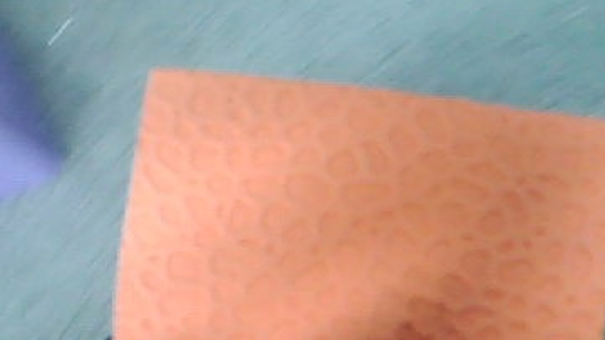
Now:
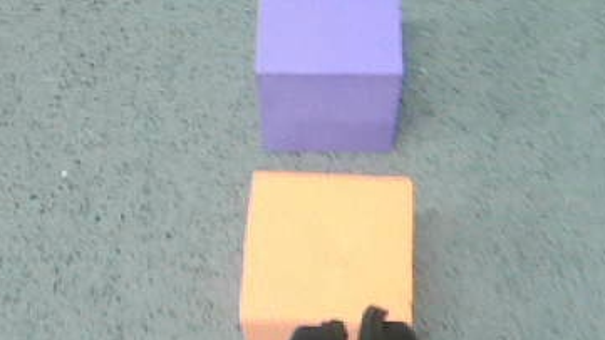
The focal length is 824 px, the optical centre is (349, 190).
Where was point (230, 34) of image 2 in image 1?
out of view
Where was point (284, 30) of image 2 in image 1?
out of view
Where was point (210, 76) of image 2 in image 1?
out of view
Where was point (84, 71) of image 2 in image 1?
out of view
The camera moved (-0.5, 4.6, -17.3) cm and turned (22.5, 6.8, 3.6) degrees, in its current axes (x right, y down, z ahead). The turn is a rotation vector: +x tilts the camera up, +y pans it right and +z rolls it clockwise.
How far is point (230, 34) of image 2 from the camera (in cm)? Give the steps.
In image 1: out of view, so can't triangulate
Depth ~ 42.0 cm
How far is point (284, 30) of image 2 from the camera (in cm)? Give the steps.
In image 1: out of view, so can't triangulate
Depth ~ 34.4 cm
